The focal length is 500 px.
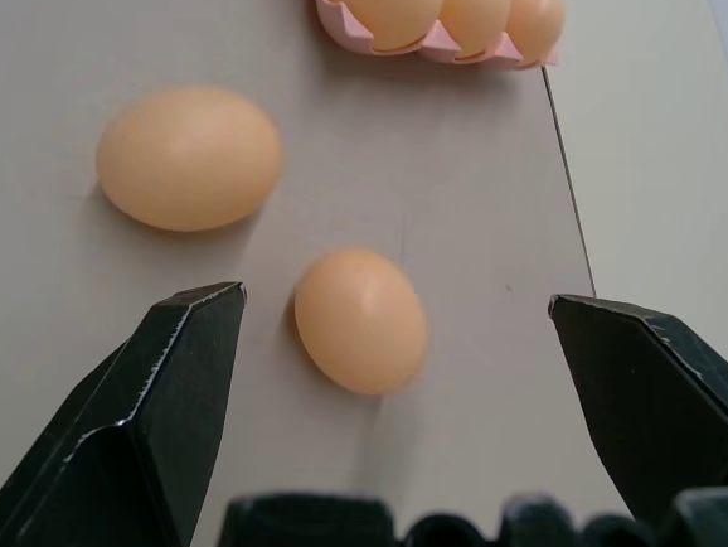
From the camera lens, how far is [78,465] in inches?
2.13

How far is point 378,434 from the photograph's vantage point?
167mm

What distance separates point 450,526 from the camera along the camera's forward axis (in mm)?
56

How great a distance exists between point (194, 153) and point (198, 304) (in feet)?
0.200

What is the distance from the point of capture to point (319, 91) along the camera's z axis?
192 millimetres

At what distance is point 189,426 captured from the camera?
0.070 m

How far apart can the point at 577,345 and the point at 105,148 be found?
0.119 m

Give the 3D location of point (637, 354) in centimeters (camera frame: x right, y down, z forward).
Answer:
(4.0, 1.2, 7.2)

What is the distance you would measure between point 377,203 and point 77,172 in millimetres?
101

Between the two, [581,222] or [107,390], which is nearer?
[107,390]

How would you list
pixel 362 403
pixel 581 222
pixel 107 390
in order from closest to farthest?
pixel 107 390 < pixel 362 403 < pixel 581 222

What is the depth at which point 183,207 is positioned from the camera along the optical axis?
12.4 centimetres

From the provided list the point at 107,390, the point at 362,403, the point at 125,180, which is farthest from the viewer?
the point at 362,403

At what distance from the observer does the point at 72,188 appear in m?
0.134

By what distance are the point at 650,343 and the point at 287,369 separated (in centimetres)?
10.8

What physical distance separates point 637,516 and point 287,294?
0.112 metres

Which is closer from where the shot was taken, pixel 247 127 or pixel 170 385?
pixel 170 385

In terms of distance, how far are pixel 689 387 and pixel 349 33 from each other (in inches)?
6.07

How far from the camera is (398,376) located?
0.146 metres

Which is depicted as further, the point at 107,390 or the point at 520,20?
the point at 520,20

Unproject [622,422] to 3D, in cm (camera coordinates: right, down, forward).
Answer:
(4.1, 2.3, 7.7)

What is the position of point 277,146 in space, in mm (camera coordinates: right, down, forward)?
(-25, -36, 143)

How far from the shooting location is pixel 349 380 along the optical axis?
0.469ft
